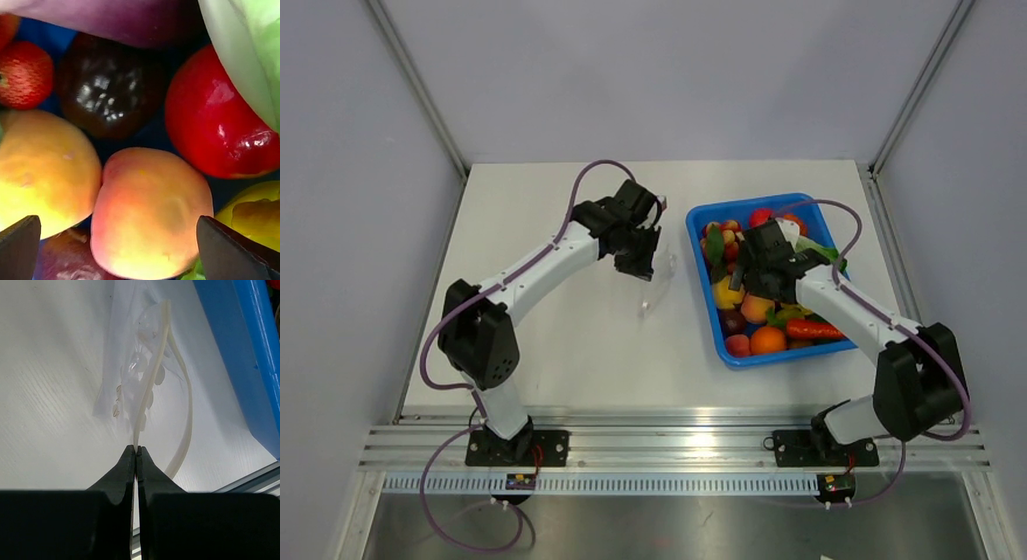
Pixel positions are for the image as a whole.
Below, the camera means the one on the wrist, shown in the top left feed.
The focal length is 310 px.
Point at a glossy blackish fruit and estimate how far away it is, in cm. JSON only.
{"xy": [110, 85], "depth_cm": 16.1}
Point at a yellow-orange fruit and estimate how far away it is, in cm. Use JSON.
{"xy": [39, 170], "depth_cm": 15.7}
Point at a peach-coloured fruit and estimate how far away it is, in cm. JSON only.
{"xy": [150, 213], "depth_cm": 15.3}
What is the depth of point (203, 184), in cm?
17.3
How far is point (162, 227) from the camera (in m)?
0.15
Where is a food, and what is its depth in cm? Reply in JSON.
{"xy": [72, 270], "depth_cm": 20.0}
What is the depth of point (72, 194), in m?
0.17
